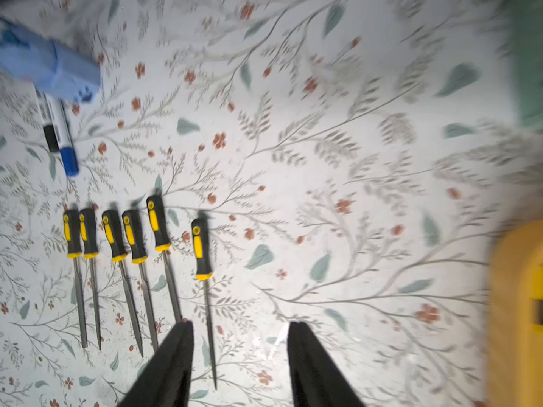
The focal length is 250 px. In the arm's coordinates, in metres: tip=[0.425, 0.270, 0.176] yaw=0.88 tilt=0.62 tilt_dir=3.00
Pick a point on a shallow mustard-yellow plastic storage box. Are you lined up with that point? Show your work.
Shallow mustard-yellow plastic storage box: at (530, 288)
Where the gripper would land if lowered vertically: (303, 253)
Offset right in the picture ≈ 0.135 m
Offset up in the picture ≈ 0.004 m
Picture right, in the arm's axes = (cos(yaw), sin(yaw)) = (cos(0.88), sin(0.88)) = (0.637, 0.771)
Picture up, in the arm's axes = (-sin(yaw), cos(yaw)) = (-0.771, 0.637)
Move = offset right × picture right + offset up × picture up = 0.135 × (0.637, 0.771) + 0.004 × (-0.771, 0.637) = (0.083, 0.107) m
New position = tip + move = (0.425, 0.270) + (0.083, 0.107) = (0.508, 0.377) m
Distance to move = √(0.083² + 0.107²) = 0.135 m
Lined up (within 0.02 m)? 0.135 ≥ 0.02, so no
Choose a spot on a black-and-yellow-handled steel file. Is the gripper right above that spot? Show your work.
Black-and-yellow-handled steel file: at (111, 223)
Where the gripper would land if lowered vertically: (303, 253)
Offset right in the picture ≈ -0.239 m
Offset up in the picture ≈ 0.021 m
Picture right, in the arm's axes = (cos(yaw), sin(yaw)) = (cos(0.88), sin(0.88)) = (0.637, 0.771)
Picture up, in the arm's axes = (-sin(yaw), cos(yaw)) = (-0.771, 0.637)
Move = offset right × picture right + offset up × picture up = -0.239 × (0.637, 0.771) + 0.021 × (-0.771, 0.637) = (-0.168, -0.171) m
New position = tip + move = (0.425, 0.270) + (-0.168, -0.171) = (0.257, 0.099) m
Distance to move = √((-0.168)² + (-0.171)²) = 0.240 m
Lined up (within 0.02 m)? 0.240 ≥ 0.02, so no
